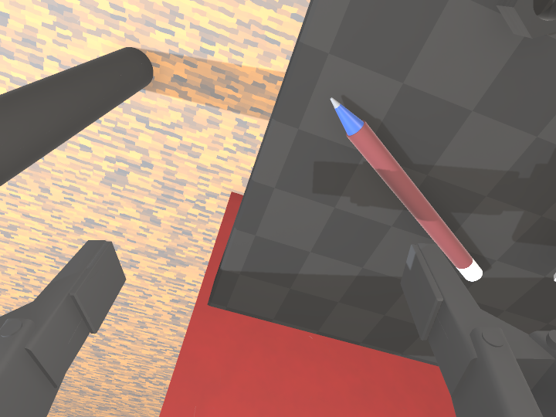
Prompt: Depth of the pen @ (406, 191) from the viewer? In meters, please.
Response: The camera is 0.170 m from the pen @ (406, 191).

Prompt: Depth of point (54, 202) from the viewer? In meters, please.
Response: The camera is 1.004 m from point (54, 202).

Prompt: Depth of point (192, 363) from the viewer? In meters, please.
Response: The camera is 0.530 m from point (192, 363).

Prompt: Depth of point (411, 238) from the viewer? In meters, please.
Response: The camera is 0.200 m from point (411, 238).

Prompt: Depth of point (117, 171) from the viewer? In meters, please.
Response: The camera is 0.930 m from point (117, 171).

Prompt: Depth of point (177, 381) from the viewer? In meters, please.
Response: The camera is 0.502 m from point (177, 381).

